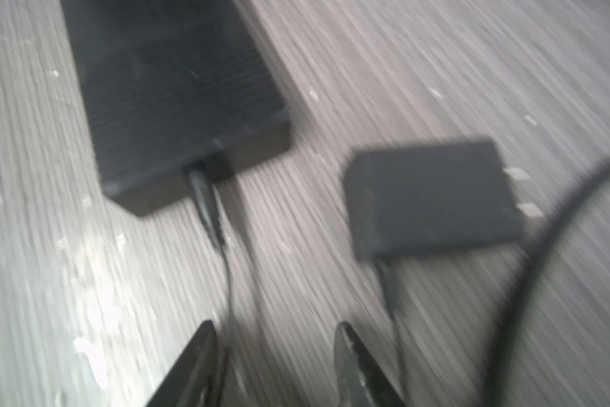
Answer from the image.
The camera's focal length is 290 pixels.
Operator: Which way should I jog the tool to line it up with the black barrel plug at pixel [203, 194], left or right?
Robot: left
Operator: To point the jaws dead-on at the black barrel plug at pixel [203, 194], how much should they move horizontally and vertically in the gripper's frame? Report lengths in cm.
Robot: 2.4 to the left and 3.8 up
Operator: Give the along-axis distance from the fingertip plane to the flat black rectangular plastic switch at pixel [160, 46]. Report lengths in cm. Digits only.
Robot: 5.7
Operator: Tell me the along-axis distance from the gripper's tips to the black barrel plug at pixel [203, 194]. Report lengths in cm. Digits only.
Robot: 2.1
